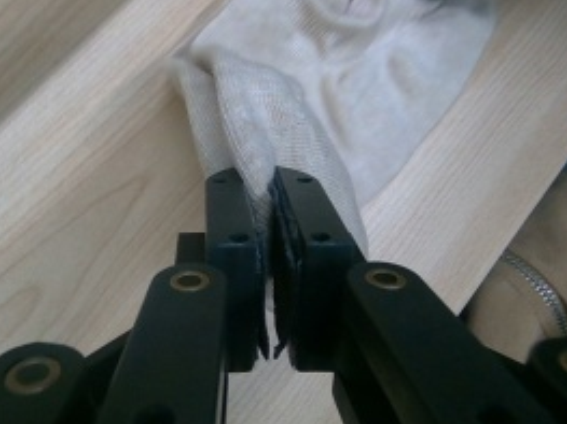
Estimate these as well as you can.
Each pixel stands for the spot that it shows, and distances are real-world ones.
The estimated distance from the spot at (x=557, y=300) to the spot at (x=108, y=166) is 21 centimetres.
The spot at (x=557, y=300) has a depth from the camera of 23 centimetres.
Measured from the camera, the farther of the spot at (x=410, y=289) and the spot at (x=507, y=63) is the spot at (x=507, y=63).
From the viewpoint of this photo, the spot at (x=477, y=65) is 20 centimetres away.
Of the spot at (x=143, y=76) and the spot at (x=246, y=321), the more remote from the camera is the spot at (x=143, y=76).
